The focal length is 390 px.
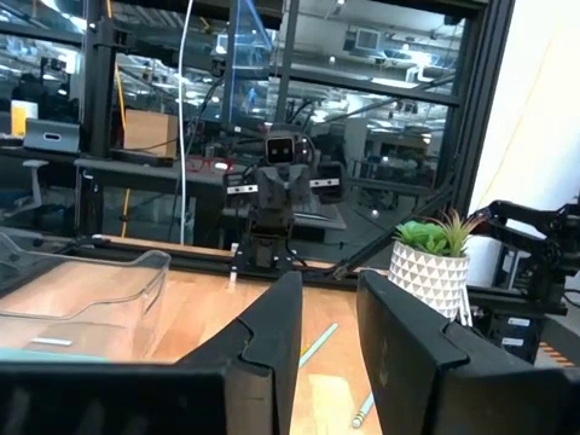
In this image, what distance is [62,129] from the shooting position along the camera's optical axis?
181.2cm

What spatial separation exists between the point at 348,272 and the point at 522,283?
0.39 metres

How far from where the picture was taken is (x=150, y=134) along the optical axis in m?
1.32

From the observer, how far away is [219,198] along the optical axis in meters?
1.08

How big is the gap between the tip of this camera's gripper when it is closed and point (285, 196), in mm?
467

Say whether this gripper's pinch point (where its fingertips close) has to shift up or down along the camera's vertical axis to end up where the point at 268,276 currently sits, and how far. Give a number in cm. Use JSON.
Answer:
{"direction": "down", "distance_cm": 9.3}

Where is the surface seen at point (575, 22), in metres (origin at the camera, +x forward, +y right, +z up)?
(1.026, 0.762, 0.521)

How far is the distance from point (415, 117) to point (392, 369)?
3.87m

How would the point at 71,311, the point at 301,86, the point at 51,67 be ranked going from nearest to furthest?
the point at 71,311 < the point at 51,67 < the point at 301,86

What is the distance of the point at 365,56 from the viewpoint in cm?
360.0

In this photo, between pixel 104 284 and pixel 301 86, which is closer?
pixel 104 284

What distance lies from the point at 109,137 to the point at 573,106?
1.36m

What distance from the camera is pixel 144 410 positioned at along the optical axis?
0.04m

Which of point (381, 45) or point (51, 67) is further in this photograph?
point (381, 45)

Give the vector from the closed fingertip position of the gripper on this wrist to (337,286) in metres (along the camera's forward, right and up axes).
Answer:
(0.662, 0.083, -0.117)

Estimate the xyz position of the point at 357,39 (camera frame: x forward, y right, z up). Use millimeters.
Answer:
(3579, 615, 1633)

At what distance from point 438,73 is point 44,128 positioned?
3176 millimetres

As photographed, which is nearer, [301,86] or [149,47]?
[149,47]

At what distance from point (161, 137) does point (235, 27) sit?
0.47 metres

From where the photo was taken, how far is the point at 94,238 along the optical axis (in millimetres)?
820

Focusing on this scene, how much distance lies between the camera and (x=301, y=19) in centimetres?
351.1

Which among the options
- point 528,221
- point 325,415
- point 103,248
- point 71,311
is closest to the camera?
point 325,415

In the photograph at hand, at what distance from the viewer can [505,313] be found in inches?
30.65

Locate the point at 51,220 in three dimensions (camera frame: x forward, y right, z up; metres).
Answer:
(3.104, -1.890, -0.024)

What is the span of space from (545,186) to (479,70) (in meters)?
0.56

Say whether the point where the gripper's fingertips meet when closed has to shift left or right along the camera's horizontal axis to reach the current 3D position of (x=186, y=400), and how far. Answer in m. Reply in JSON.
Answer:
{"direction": "left", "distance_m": 0.021}

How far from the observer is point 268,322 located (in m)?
0.07
